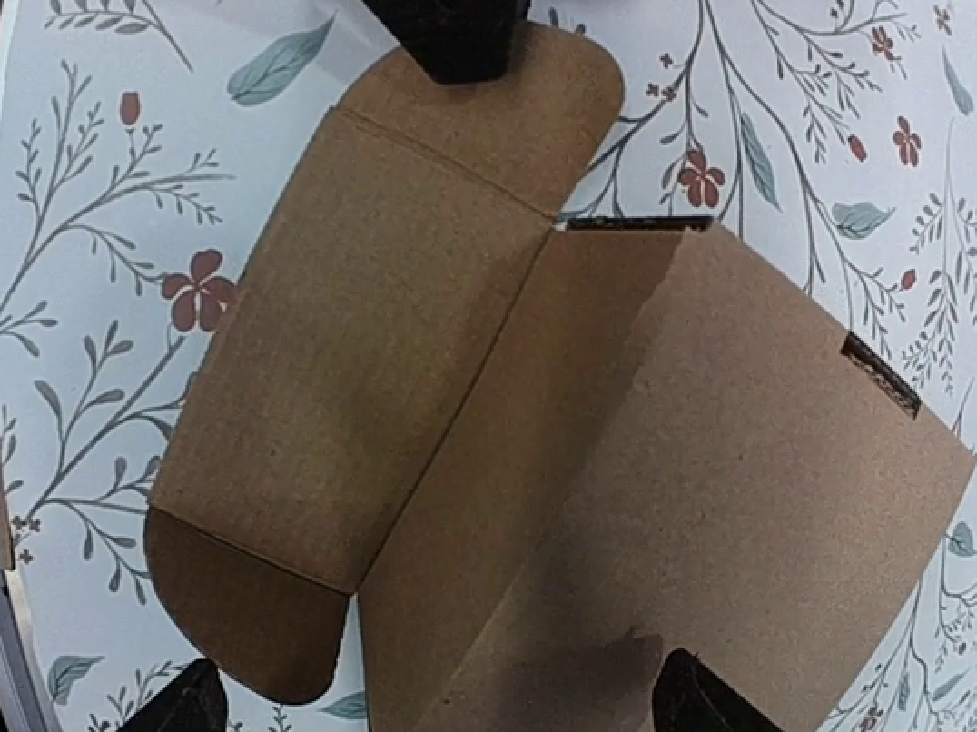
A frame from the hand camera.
Operator: Is the flowered table cloth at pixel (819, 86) rightward of where the gripper currently is?
A. Yes B. No
Robot: A. Yes
Operator: Which way should I jog the tool to line it up with the cardboard at pixel (572, 451), left or right?
A. right B. left
Robot: A. right
Operator: Along the direction of approach, how far does the flowered table cloth lie ahead of the tips?
A. 0.113 meters B. 0.174 meters
Robot: A. 0.113 meters
Operator: If the end effector travels 0.03 meters straight along where it's pointed, does it stop short of the cardboard at pixel (572, 451)?
A. No B. Yes
Robot: A. No
Operator: Up or down in the image to point at the flowered table cloth?
A. down B. up
Robot: B. up
Operator: In the gripper's camera frame: up or down to point at the cardboard at pixel (572, 451)?
A. up B. down
Robot: A. up
